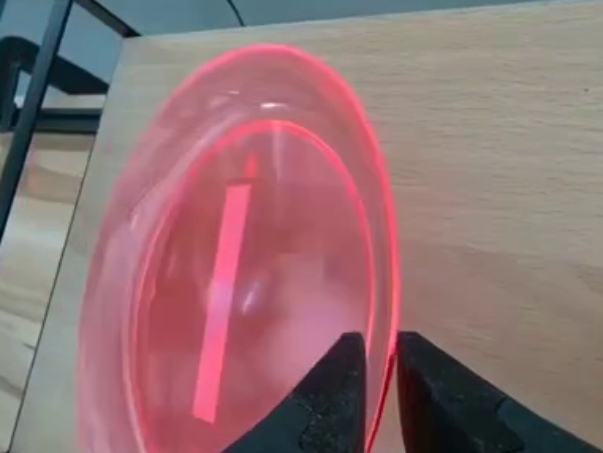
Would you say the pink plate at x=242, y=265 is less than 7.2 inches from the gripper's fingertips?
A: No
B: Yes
B

